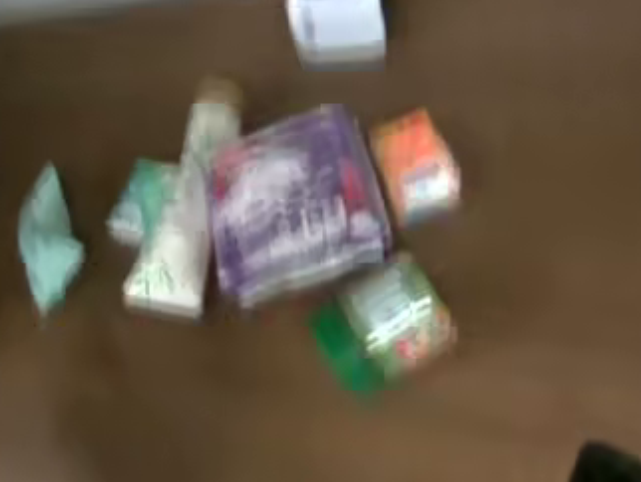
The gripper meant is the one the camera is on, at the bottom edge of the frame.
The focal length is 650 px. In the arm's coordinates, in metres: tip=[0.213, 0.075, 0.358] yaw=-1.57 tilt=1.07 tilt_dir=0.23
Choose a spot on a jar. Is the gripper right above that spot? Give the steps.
Jar: at (387, 323)
Where the gripper would land: below the picture
Gap right in the picture ~ -0.027 m
Gap up in the picture ~ 0.165 m
Picture right, in the arm's axes = (cos(yaw), sin(yaw)) = (cos(-1.57), sin(-1.57)) = (0.001, -1.000)
Picture up, in the arm's axes = (-sin(yaw), cos(yaw)) = (1.000, 0.001)
Move = gap right * picture right + gap up * picture up = -0.027 * (0.001, -1.000) + 0.165 * (1.000, 0.001) = (0.165, 0.027) m
New position = tip + move = (0.213, 0.075) + (0.165, 0.027) = (0.378, 0.102) m
Distance to move = sqrt(0.165**2 + 0.027**2) = 0.167 m
Lined up (within 0.02 m)? 0.167 >= 0.02, so no
